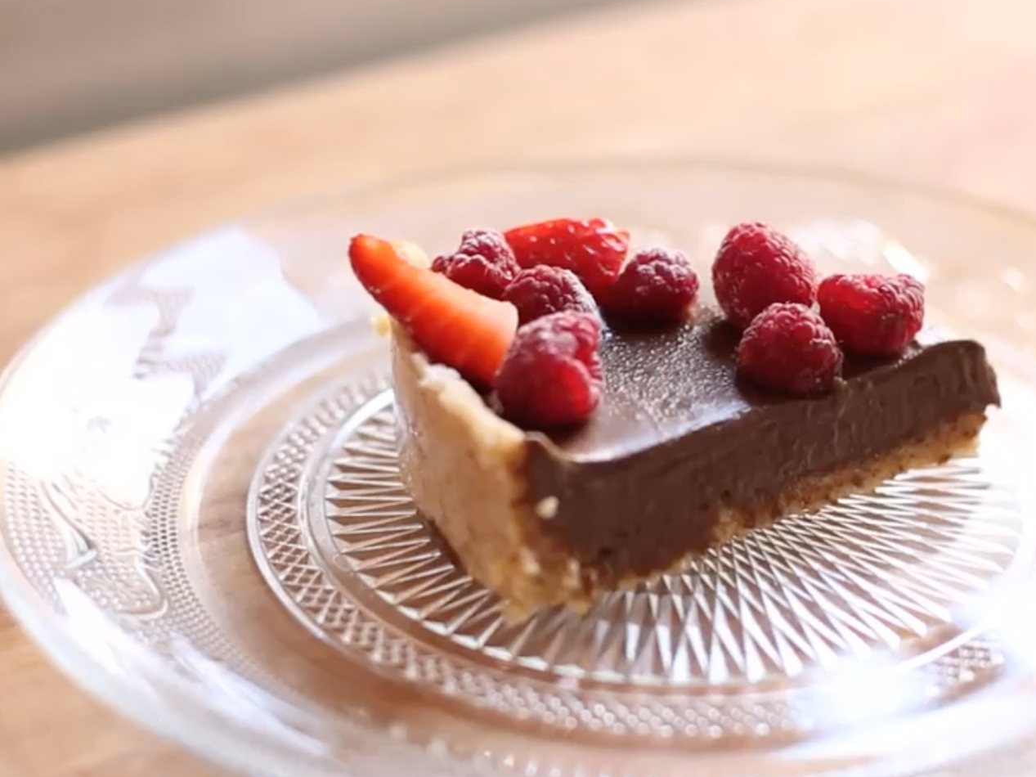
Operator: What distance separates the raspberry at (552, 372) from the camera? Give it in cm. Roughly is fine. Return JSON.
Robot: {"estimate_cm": 42}
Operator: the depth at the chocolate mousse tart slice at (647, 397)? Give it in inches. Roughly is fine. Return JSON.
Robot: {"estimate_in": 17}
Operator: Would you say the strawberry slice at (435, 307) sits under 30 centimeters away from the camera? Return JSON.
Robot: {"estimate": false}
